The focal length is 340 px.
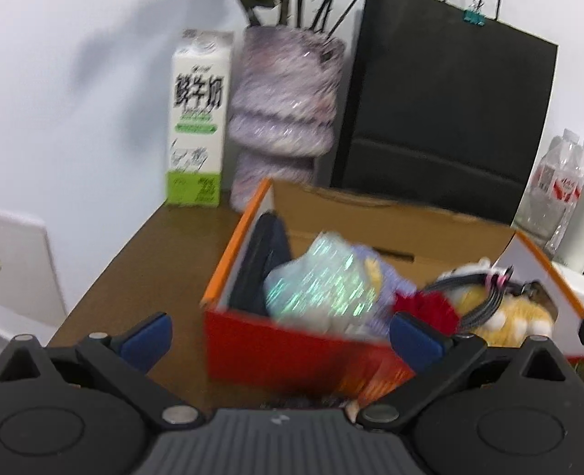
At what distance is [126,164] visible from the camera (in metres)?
0.533

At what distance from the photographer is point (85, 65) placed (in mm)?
453

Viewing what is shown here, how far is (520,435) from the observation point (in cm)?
4.5

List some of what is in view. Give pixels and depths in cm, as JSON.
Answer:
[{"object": "milk carton", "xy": [197, 120], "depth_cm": 39.6}]

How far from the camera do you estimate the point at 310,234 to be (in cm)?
41.0

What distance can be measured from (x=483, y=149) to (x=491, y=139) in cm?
1.7

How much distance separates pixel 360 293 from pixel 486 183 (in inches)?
12.18

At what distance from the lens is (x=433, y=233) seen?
1.284 feet

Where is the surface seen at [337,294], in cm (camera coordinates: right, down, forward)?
(2.5, 3.1, 18.6)

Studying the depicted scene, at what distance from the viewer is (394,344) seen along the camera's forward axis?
13.2 centimetres

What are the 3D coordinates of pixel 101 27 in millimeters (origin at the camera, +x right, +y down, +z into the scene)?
(-313, -346, 423)

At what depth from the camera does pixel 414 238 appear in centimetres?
39.8

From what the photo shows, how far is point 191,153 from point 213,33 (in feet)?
0.524

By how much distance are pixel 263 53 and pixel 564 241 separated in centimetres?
52.0

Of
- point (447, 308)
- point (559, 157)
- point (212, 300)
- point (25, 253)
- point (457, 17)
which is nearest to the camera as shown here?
point (212, 300)

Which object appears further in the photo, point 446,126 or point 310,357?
point 446,126

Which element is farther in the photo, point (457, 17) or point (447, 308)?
point (457, 17)

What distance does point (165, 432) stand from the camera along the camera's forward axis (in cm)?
5.4
